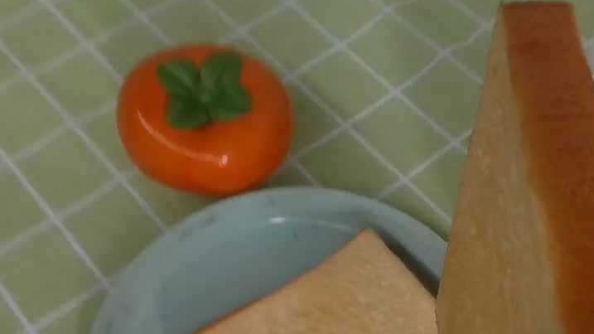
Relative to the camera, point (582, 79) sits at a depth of 5.7 inches.
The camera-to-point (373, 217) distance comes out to 14.7 inches.
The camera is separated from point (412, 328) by 12.1 inches.
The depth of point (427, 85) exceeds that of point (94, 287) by 3.2 inches.
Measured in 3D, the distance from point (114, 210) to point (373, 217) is 5.3 inches.
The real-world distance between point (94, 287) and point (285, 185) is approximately 4.4 inches.
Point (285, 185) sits 15.8 inches from the camera.
